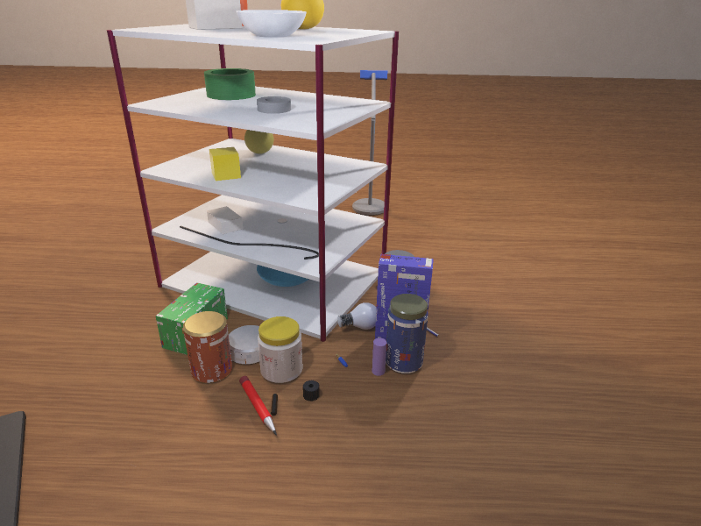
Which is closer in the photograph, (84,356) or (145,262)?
(84,356)

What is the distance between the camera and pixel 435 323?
106.8 centimetres

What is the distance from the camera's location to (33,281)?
1.192 m

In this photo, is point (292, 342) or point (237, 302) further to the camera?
point (237, 302)

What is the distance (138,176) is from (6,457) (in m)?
0.561

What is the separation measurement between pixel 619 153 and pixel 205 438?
211.9cm

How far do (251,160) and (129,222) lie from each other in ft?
1.906

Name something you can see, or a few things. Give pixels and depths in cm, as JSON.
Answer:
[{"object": "cylinder", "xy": [378, 356], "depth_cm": 90.1}, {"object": "jar", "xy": [406, 333], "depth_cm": 87.9}, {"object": "gear", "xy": [311, 390], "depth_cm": 85.5}, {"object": "cube", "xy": [224, 163], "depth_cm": 99.8}]

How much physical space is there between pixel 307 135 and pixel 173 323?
0.430 m

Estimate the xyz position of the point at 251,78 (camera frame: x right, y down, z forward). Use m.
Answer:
(-0.207, -0.388, 1.058)

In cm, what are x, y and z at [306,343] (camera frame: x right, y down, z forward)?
(-8.8, 16.0, 100.4)

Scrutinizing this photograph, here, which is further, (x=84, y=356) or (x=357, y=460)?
(x=84, y=356)

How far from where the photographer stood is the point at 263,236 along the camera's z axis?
1.097 m

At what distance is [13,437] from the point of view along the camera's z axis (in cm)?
77.2

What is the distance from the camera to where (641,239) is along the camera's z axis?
144.2 centimetres

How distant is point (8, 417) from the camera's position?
0.806 metres

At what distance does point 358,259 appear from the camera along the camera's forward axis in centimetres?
131.5

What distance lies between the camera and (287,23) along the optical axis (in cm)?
81.6
